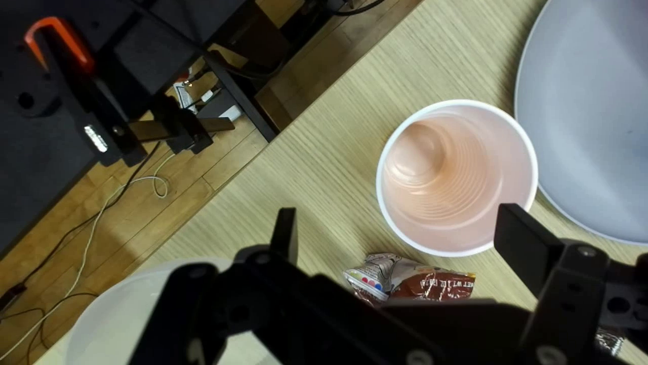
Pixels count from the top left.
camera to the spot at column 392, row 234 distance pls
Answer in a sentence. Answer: The depth of the spot at column 392, row 234 is 34.8 centimetres.
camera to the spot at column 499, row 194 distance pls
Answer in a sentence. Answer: The depth of the spot at column 499, row 194 is 24.0 centimetres.
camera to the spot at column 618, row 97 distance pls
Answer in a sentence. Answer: The depth of the spot at column 618, row 97 is 31.6 centimetres.
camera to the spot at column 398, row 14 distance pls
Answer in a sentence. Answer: The depth of the spot at column 398, row 14 is 99.9 centimetres.
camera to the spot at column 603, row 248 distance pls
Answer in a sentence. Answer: The depth of the spot at column 603, row 248 is 34.6 centimetres.
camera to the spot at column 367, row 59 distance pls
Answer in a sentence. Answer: The depth of the spot at column 367, row 59 is 31.7 centimetres.
